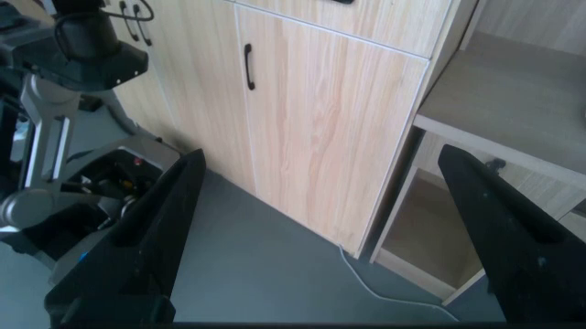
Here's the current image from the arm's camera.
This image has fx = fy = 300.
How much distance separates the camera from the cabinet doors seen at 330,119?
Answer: I'd estimate 711 millimetres.
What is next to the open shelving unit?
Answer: A light wood cabinet with black handles is next to the open shelving unit.
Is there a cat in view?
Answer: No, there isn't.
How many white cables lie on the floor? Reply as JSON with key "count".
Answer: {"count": 1}
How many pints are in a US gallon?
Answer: 8 pints
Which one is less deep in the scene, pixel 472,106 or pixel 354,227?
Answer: The closer one is pixel 472,106.
